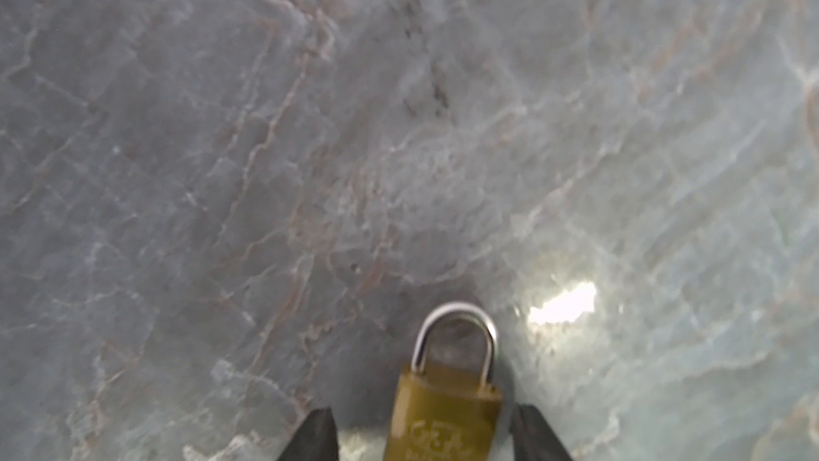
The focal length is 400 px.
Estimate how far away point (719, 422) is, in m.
0.10
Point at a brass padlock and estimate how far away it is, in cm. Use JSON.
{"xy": [450, 400], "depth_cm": 9.1}
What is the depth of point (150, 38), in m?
0.09
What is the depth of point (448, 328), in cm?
10.0
